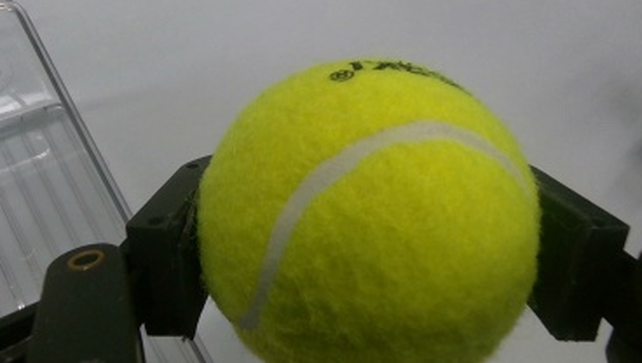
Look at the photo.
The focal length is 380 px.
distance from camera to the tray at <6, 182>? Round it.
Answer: 19 centimetres from the camera.
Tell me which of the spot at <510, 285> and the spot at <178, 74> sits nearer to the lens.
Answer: That's the spot at <510, 285>.
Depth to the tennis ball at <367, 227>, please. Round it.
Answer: It's about 5 centimetres away.
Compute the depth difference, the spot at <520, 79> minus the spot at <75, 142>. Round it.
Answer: The spot at <520, 79> is 11 centimetres farther back.
